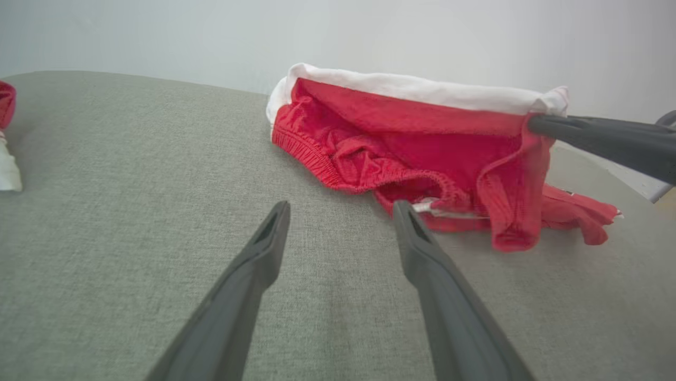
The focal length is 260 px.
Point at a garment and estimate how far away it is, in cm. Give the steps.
Location: (421, 141)
Edges: (436, 229), (449, 83)
Apparent size = √((449 − 436)² + (229 − 83)²) = 147 px
Actual size ≈ 11.8 cm
Depth = focal length × actual size / apparent size = 260 × 11.8 / 147 = 20.9 cm
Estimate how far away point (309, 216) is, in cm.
19.7
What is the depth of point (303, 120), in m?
0.237
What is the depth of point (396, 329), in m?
0.154
